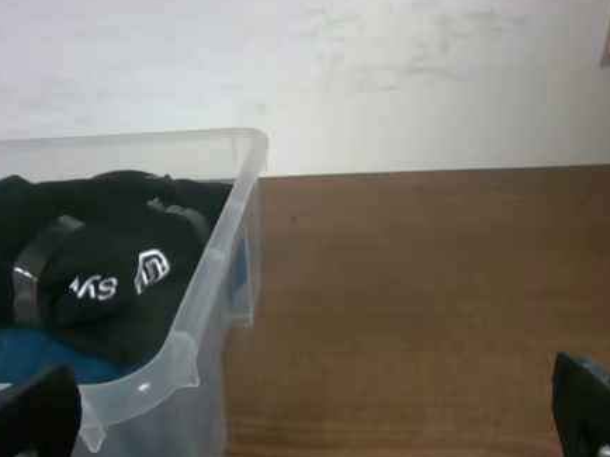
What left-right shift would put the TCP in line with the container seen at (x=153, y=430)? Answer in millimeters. 63 millimeters left
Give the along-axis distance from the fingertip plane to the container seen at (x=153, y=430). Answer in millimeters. approx. 71 millimeters
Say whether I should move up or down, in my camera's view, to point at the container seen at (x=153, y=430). down
